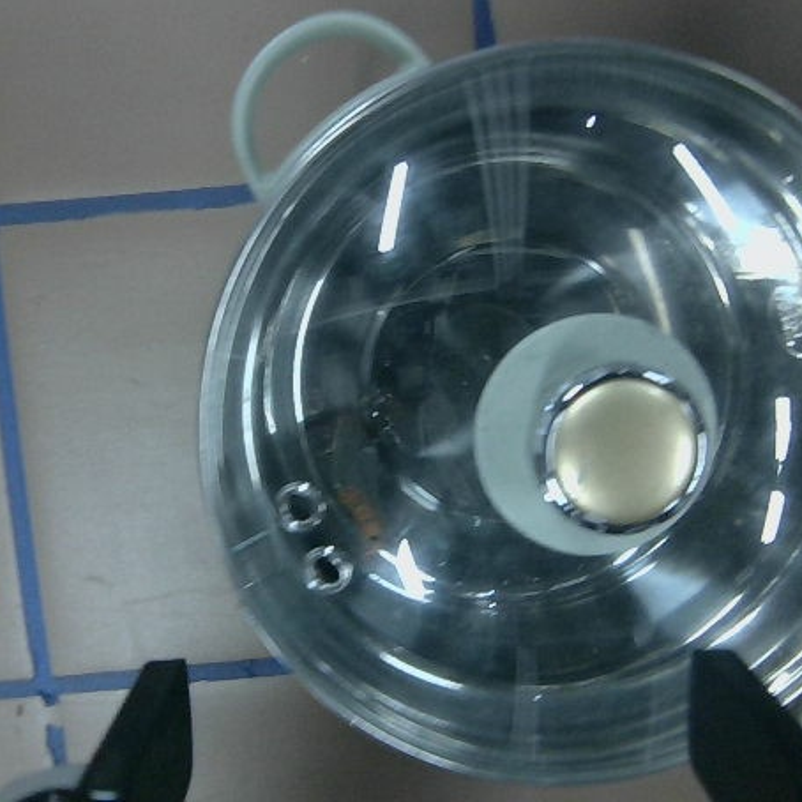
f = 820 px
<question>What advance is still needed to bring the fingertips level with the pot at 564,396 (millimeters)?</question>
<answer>61mm along the approach axis.</answer>
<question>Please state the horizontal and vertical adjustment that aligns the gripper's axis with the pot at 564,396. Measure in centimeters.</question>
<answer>Move 3.9cm right and 4.7cm up.</answer>
